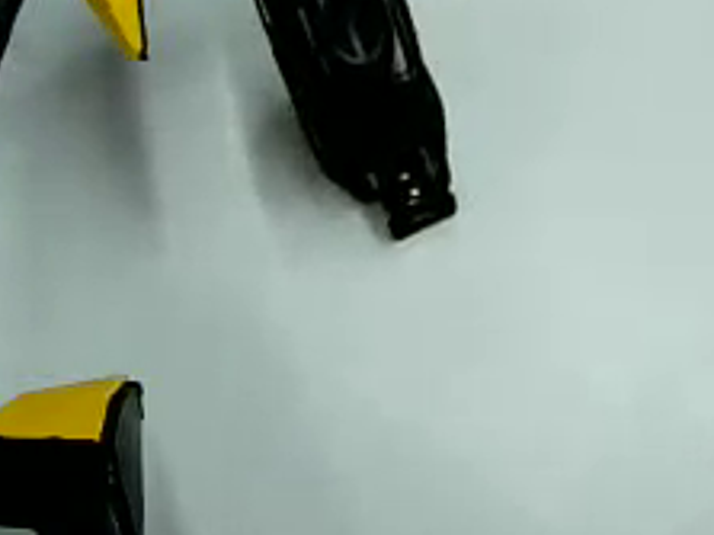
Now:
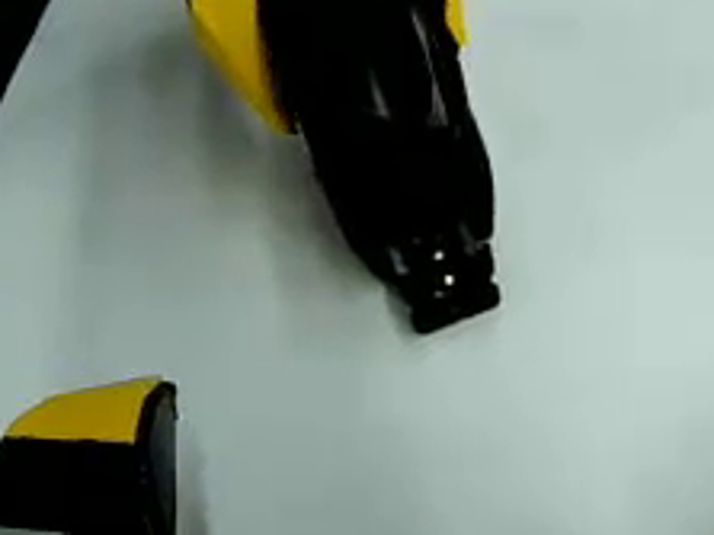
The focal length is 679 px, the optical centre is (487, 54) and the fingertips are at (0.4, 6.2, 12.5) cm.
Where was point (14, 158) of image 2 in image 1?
[8, 155]
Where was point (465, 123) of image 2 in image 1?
[420, 68]
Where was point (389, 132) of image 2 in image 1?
[360, 83]
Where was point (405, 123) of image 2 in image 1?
[374, 67]
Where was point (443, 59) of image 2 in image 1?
[401, 14]
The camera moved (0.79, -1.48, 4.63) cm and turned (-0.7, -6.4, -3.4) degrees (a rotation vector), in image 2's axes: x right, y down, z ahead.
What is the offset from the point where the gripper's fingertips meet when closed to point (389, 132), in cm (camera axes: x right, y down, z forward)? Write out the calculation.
Match in image 1: (360, 83)
Lens distortion: small
Corrected for the turn = (360, 83) rotated by (0.7, 6.4, 3.4) degrees = (436, 69)
Parallax in y = 69 - 132 = -63 px
Pixels from centre = 69 - 54 = 15 px
Depth = (focal length * move down - pixels from centre * move ahead) / parallax = (679 * (-1.48) - 15 * 4.63) / (-63) = (-1004.92 - 69.45) / (-63) = -1074.37 / (-63) = 17.1 cm
Right of the camera = (x - centre x) * depth / focal length = (389 - 487) * 17.1 / 679 = -2.5 cm
Down from the camera = (y - centre y) * depth / focal length = (132 - 54) * 17.1 / 679 = 2.0 cm
From the fingertips = (right, down, depth) - fingertips = (-2.5, 2.0, 17.1) - (0.4, 6.2, 12.5) = (-2.9, -4.2, 4.6) cm
Would closing now pinch that exact spot? no
